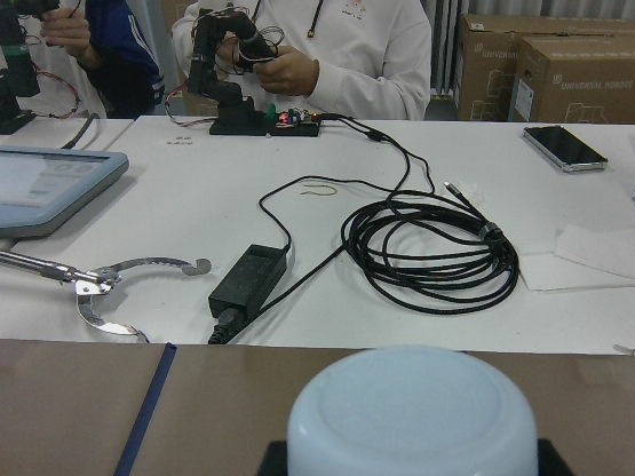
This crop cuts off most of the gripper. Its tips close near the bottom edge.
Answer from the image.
Distance from the claw tips to the light blue cup is estimated at 5.5 centimeters.
